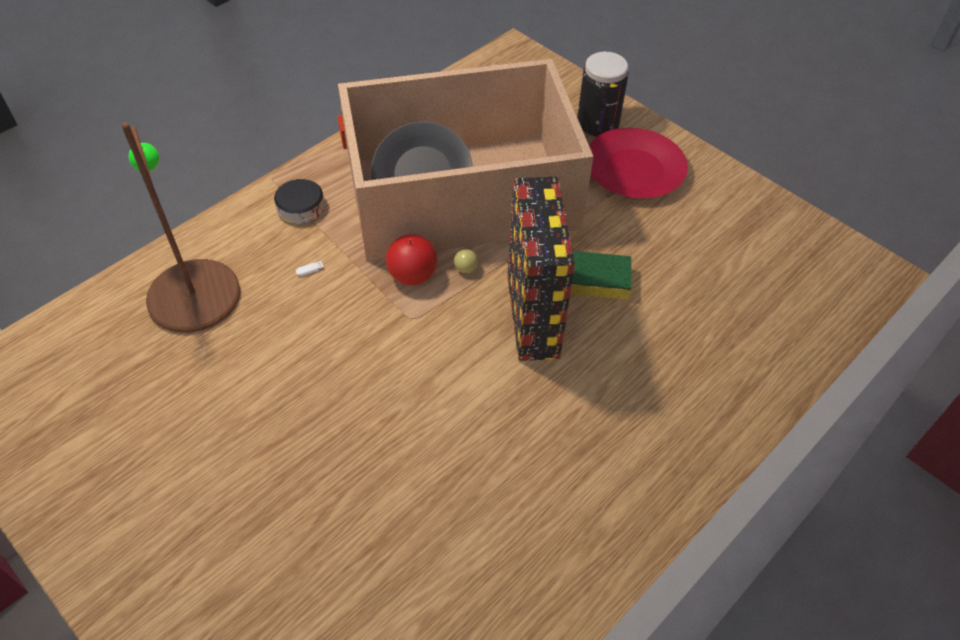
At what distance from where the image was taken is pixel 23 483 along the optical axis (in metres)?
1.194

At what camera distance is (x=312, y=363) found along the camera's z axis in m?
1.323

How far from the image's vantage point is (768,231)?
4.942 feet

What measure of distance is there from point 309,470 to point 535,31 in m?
2.412

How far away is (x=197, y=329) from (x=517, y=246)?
0.526 meters

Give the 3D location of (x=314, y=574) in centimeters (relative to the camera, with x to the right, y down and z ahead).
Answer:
(-21.7, 33.4, 112.2)

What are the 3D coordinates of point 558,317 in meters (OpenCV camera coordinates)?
(0.115, -0.004, 1.248)

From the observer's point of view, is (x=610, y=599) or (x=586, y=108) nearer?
(x=610, y=599)

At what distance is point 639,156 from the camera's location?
1.611 metres

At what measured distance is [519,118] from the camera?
62.76 inches

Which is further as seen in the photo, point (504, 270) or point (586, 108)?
point (586, 108)

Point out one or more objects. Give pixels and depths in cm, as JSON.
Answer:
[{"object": "jar", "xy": [602, 93], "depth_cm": 156.2}, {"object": "ball", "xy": [465, 261], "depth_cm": 140.6}]

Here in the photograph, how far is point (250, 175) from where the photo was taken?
8.889 feet

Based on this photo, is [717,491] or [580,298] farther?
[580,298]

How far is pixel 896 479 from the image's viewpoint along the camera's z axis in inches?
82.52

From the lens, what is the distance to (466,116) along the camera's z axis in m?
1.564

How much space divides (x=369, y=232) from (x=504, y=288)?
0.789 ft

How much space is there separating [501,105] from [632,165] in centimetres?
26.9
